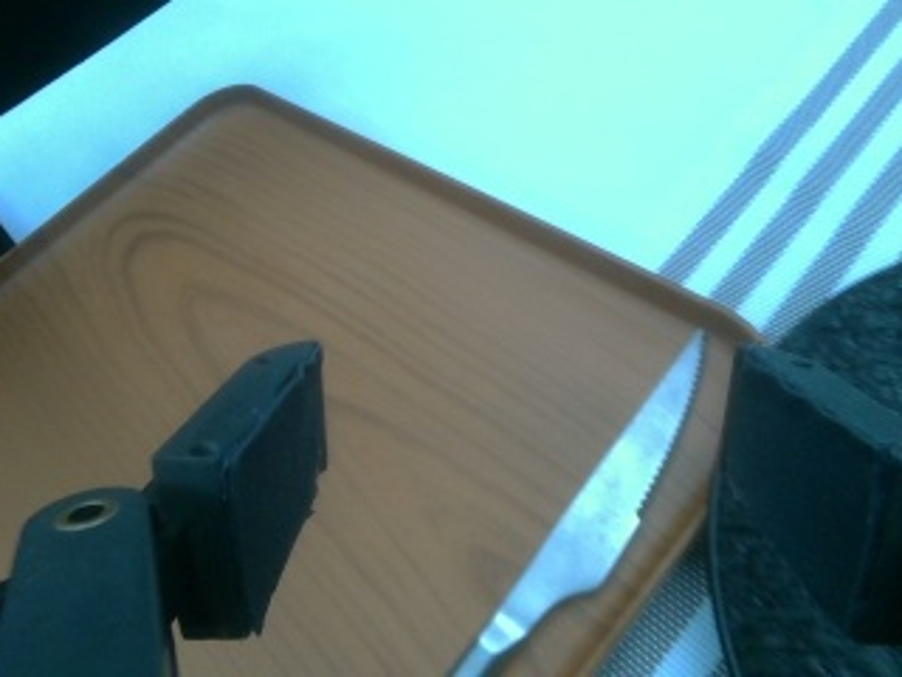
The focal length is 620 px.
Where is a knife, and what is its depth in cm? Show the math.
Position in the image: (579, 557)
Edges: (572, 500), (627, 540)
Size in the image = √((627 - 572)² + (540 - 500)²) = 68 px
True size ≈ 2.0 cm
Depth = focal length × true size / size in the image = 620 × 2.0 / 68 = 18.2 cm
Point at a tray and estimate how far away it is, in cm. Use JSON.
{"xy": [266, 235], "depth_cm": 31.3}
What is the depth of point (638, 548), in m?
0.186
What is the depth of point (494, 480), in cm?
21.1
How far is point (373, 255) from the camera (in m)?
0.285
